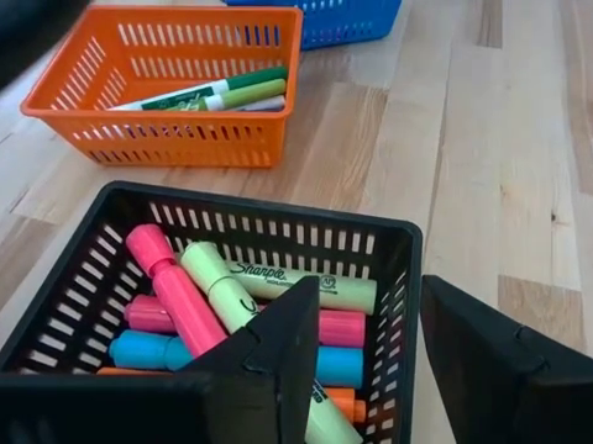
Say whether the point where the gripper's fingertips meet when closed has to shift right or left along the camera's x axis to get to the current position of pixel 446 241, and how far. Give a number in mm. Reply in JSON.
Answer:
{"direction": "right", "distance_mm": 69}

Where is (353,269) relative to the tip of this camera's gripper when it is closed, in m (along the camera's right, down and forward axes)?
(0.009, 0.005, 0.100)

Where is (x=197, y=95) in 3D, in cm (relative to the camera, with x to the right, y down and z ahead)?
(-6.8, -8.8, 28.5)

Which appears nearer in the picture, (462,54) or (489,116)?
(489,116)

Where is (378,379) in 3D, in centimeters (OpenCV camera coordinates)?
(3.7, 7.1, 17.6)

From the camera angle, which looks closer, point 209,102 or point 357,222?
point 357,222

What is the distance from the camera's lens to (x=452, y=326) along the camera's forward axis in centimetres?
8.1

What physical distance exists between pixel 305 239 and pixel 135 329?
9.5cm

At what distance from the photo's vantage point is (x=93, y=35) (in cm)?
29.8

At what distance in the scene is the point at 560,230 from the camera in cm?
23.0

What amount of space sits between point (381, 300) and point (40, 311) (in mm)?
150

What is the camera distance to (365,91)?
12.29 inches

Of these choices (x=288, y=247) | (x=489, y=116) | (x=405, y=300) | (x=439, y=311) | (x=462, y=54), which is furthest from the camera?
(x=462, y=54)

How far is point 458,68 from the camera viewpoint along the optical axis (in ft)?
1.06

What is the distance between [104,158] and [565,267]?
0.29 meters

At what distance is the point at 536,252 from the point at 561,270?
1.7cm

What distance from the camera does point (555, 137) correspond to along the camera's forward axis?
0.895ft

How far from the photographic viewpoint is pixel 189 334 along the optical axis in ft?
0.59

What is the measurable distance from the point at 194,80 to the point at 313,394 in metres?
0.26

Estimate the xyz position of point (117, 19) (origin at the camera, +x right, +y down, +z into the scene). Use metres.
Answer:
(-0.126, -0.144, 0.297)

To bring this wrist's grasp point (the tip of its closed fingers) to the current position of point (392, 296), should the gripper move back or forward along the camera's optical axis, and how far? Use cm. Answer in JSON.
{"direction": "forward", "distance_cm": 7.5}

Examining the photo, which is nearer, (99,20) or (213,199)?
(213,199)

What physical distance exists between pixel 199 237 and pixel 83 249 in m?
0.05

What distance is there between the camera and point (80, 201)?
0.886 ft

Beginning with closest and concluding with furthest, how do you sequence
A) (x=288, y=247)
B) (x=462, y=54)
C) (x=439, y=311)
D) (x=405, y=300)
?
1. (x=439, y=311)
2. (x=405, y=300)
3. (x=288, y=247)
4. (x=462, y=54)

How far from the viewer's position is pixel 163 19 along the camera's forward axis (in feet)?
0.97

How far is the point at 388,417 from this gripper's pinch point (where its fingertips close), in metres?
0.07
